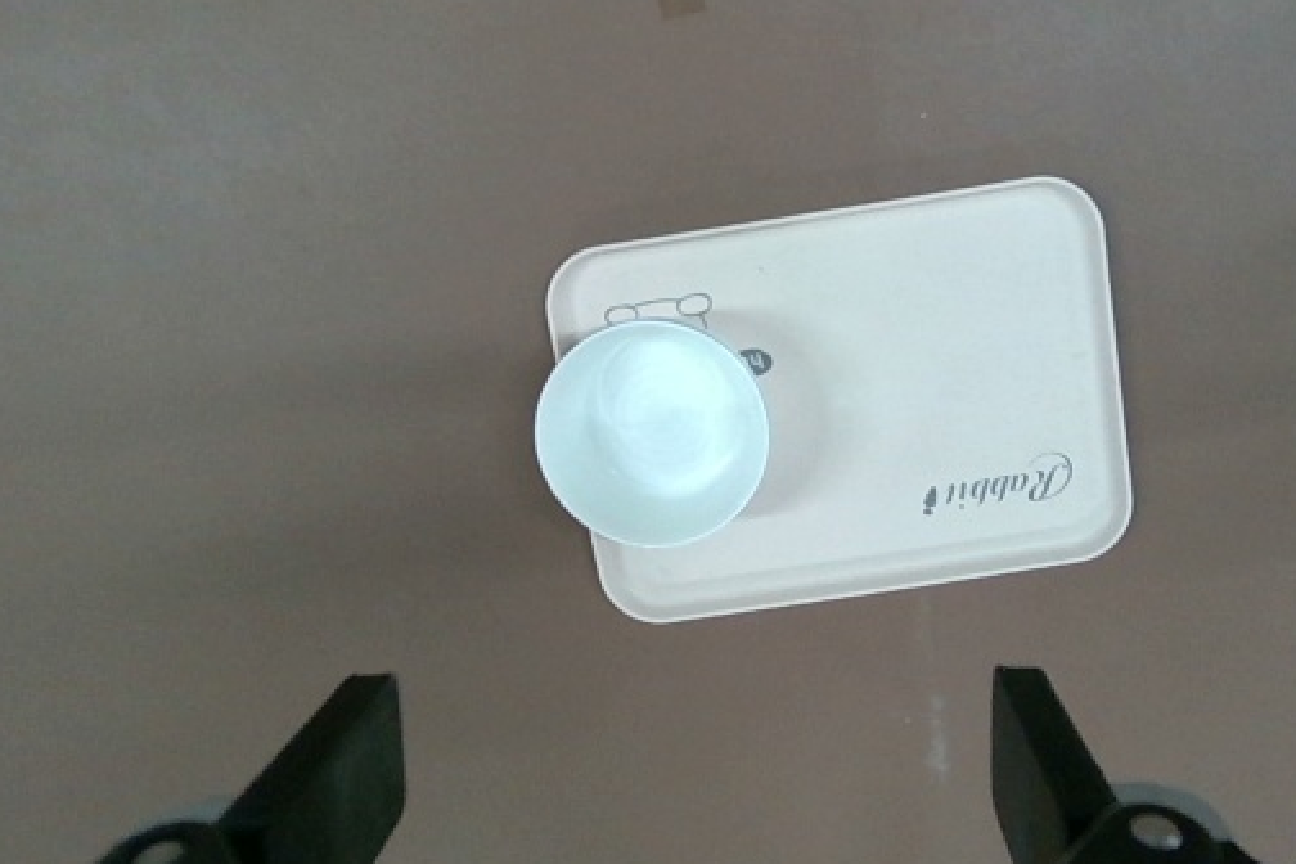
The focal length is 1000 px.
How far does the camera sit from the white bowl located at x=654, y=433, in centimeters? 54.5 centimeters, roughly.
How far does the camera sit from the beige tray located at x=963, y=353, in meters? The depth is 0.552 meters.
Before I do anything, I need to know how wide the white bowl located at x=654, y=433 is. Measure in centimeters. Best guess: 11.8 centimeters.
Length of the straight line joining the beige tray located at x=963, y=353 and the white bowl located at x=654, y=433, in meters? 0.175 meters
